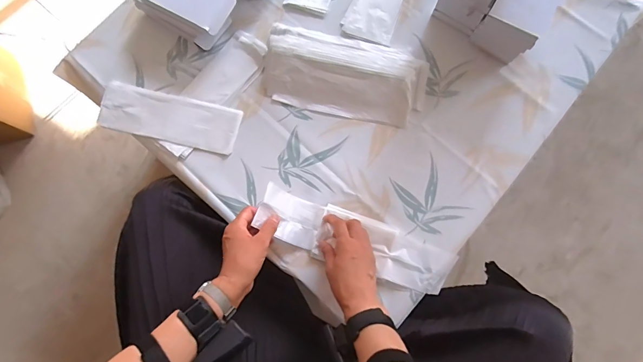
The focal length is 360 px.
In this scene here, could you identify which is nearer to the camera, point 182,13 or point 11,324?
point 182,13

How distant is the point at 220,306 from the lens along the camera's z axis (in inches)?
18.64

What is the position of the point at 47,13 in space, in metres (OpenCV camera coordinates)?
(-0.984, -0.601, 1.307)

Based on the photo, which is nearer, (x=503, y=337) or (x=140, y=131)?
(x=503, y=337)

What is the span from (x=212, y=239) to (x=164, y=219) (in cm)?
8.7

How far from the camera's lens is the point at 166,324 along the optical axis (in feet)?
1.473

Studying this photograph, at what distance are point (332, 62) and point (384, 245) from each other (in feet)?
1.086

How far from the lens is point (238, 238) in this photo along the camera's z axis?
1.746ft

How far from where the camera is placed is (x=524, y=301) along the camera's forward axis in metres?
0.554

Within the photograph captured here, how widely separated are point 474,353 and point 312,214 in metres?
0.320

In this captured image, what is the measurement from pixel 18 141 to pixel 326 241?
1.150m

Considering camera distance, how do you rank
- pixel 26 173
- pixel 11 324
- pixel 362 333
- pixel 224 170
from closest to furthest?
pixel 362 333, pixel 224 170, pixel 11 324, pixel 26 173

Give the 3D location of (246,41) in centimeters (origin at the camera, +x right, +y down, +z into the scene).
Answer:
(-14.3, -26.6, 69.6)

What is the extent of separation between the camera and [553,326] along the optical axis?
1.678ft

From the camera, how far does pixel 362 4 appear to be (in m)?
0.723

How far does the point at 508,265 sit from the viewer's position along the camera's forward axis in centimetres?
111.7

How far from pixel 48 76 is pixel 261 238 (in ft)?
4.775

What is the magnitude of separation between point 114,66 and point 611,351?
1.483m

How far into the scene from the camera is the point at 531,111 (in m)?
0.676

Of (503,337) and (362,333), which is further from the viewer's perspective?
(503,337)

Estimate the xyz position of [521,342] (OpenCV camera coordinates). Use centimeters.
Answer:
(27.8, 22.4, 50.7)

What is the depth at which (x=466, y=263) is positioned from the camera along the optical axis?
108.4 cm

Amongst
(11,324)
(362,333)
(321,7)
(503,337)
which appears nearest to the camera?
(362,333)
